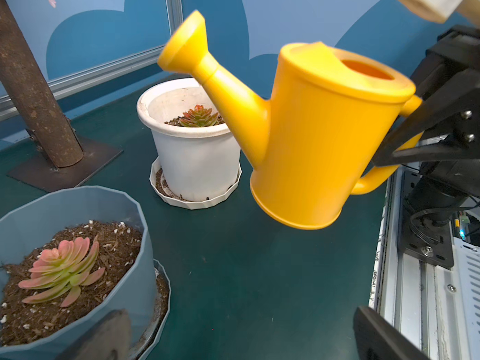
How would the gripper need to translate, in its own coordinates, for its tips to touch the watering can seen at 316,142? Answer: right by 50 mm, then up by 39 mm, then forward by 88 mm
